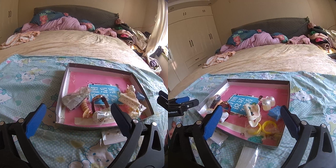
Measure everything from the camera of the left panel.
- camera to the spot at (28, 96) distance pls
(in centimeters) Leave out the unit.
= 19.9
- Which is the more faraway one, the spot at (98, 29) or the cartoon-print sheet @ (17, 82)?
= spot at (98, 29)
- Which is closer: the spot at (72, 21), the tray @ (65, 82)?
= tray @ (65, 82)
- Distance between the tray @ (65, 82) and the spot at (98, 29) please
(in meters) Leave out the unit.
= 1.294
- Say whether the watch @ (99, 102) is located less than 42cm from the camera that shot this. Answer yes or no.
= Yes
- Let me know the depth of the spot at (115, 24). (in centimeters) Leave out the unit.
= 142.2
